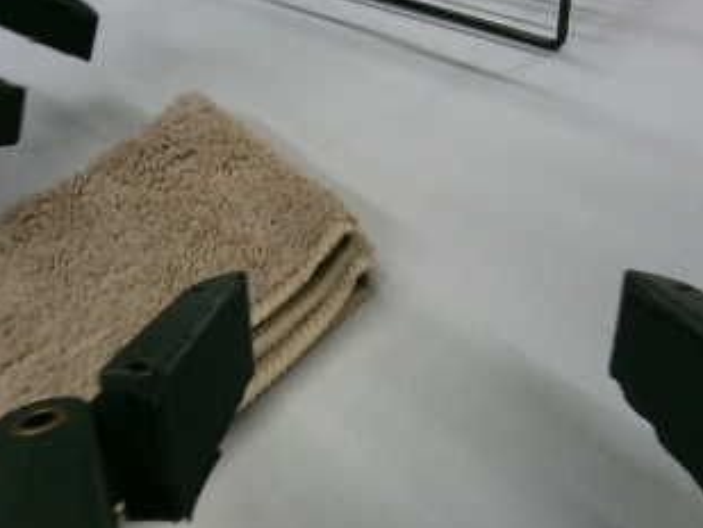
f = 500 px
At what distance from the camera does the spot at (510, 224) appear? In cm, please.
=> 16.1
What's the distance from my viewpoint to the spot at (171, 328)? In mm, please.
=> 77
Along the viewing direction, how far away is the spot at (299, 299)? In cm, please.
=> 14.9
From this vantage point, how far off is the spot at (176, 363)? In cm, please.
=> 6.9
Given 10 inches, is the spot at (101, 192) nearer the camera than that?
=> yes
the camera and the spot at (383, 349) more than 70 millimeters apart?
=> yes
